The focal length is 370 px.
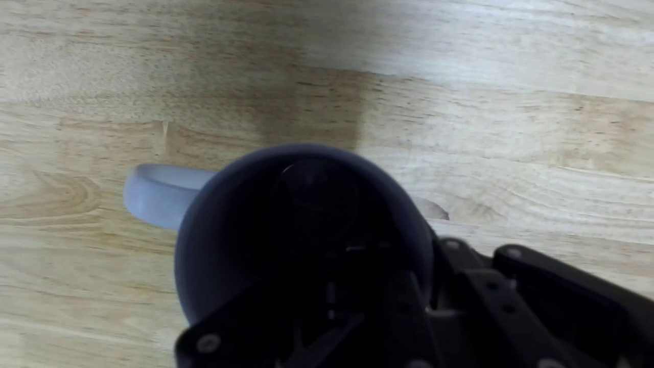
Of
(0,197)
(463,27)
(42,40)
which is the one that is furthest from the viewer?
(0,197)

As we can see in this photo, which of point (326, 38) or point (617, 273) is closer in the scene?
point (326, 38)

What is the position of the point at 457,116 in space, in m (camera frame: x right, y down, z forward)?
(0.093, -0.050, 0.271)

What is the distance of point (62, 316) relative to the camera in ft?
1.09

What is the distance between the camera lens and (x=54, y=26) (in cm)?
27.5

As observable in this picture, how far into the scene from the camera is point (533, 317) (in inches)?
3.38

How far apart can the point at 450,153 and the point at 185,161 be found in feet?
0.67

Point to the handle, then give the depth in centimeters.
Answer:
(159,204), 14.9 centimeters

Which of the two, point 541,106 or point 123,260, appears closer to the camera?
point 541,106

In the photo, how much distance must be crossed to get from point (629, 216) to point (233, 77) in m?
0.31

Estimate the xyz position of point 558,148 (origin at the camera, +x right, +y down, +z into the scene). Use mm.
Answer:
(166, -27, 272)

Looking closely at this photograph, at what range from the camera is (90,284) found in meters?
0.32

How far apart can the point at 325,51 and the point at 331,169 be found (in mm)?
91

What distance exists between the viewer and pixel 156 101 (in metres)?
0.28

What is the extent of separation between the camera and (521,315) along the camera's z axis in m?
0.09

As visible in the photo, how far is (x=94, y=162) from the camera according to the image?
0.30 metres

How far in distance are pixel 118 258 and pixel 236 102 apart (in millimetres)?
168

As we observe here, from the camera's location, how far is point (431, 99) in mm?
270
